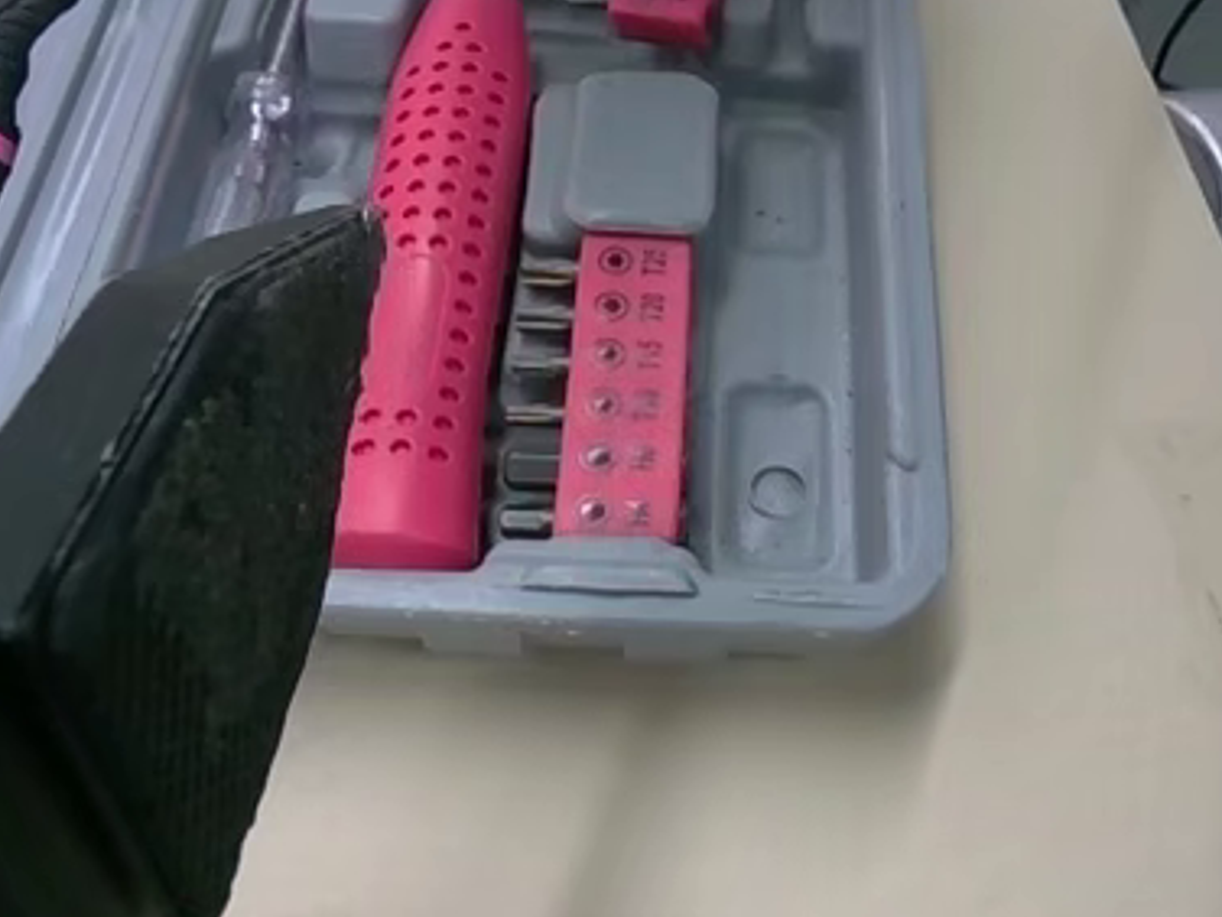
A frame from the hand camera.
Prompt: Is the pink bit strip's width bigger than 0.03 m? True or false?
Response: false

